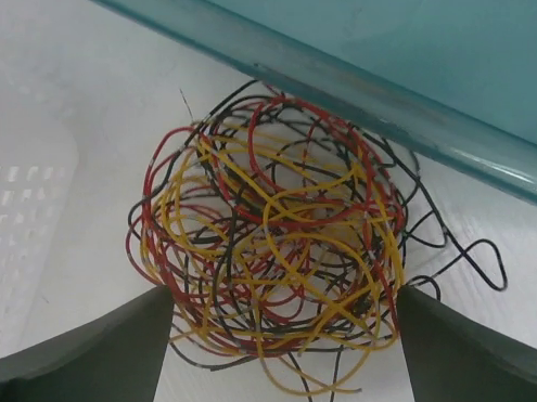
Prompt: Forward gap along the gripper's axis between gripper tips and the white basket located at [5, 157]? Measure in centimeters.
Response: 4.1

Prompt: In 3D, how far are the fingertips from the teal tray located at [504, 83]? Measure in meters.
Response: 0.146

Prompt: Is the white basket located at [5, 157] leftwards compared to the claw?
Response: Yes

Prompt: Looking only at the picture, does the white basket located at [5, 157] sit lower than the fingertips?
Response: No

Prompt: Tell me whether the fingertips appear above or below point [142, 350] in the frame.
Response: Above

